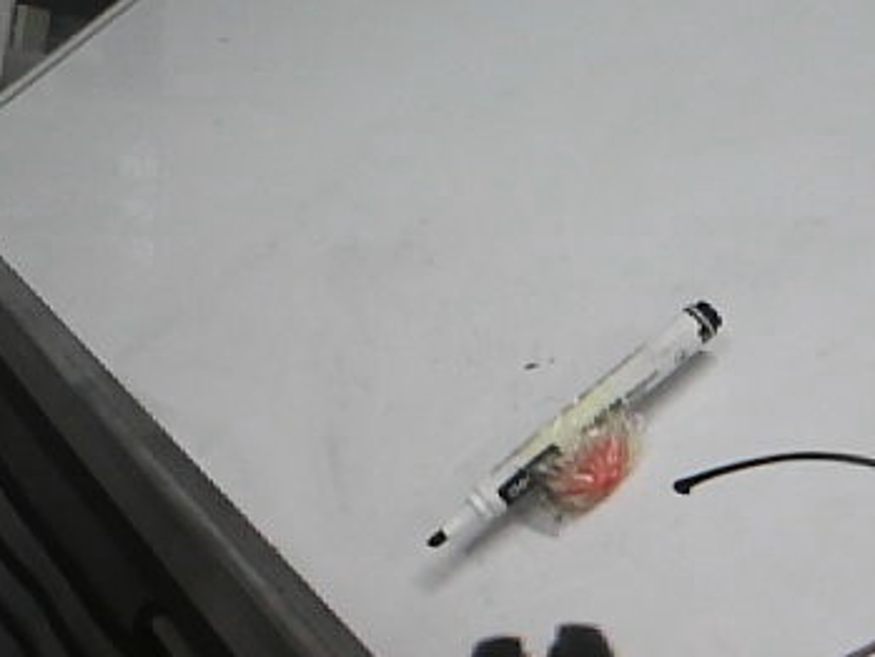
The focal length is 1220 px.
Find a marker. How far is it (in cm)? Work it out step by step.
Pixel: (648, 367)
Opposite edges: (433, 546), (714, 311)
Span in pixels = √((714 - 433)² + (546 - 311)²) = 366 px
Real span ≈ 13.6 cm
Depth = focal length · real span / span in pixels = 1220 · 13.6 / 366 = 45.3 cm
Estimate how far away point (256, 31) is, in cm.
81.4
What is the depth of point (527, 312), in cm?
53.0
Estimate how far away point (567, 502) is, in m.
0.452
